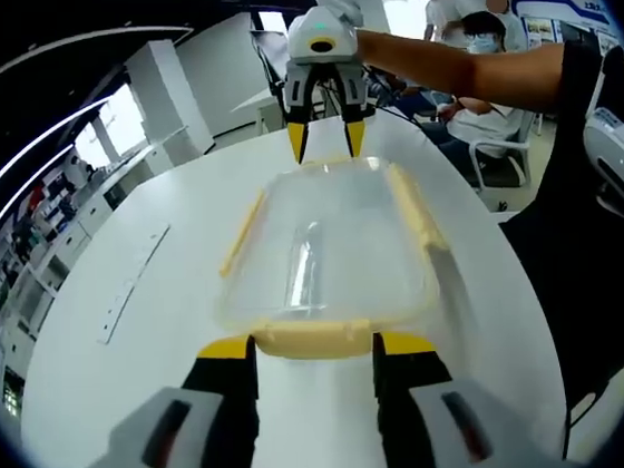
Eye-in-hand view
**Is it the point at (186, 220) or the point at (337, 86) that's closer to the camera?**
The point at (337, 86)

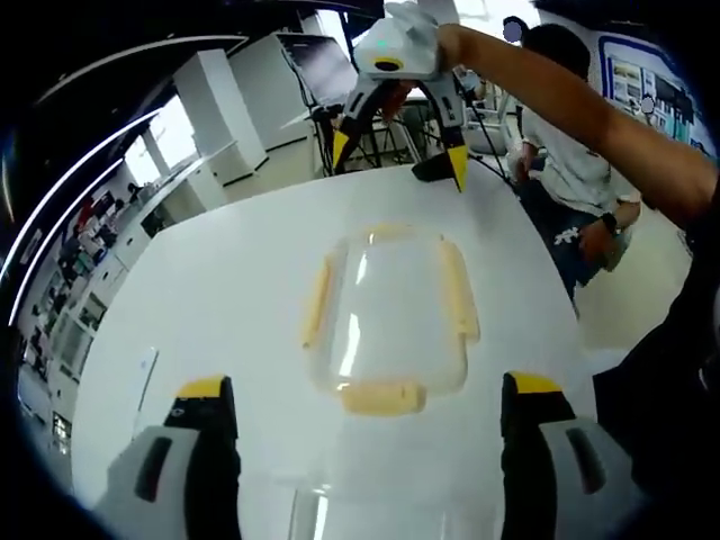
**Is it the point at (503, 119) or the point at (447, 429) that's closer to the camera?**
The point at (447, 429)

